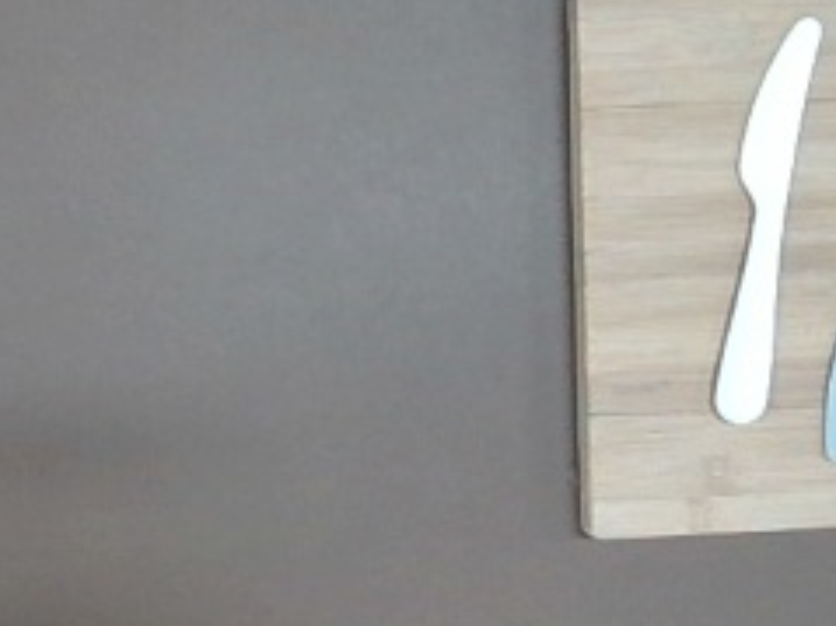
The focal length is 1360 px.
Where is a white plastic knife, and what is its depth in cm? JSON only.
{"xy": [774, 113], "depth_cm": 56.8}
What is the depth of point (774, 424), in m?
0.59
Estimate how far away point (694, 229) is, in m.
0.58
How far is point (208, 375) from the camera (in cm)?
59.1
